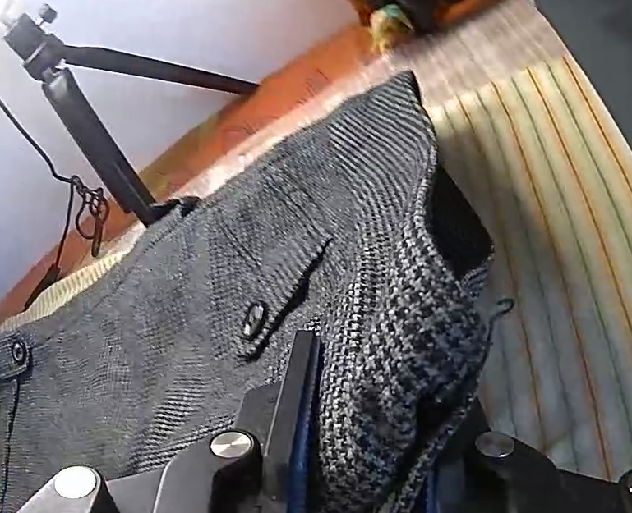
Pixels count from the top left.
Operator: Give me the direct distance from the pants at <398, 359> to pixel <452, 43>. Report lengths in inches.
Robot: 9 in.
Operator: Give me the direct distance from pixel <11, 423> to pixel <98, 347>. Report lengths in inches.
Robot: 5 in.
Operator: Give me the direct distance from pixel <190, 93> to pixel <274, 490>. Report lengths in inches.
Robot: 15 in.
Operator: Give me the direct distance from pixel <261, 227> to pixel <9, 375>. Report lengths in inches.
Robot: 11 in.
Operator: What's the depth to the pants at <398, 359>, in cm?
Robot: 9 cm.
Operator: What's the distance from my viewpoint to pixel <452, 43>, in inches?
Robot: 10 in.
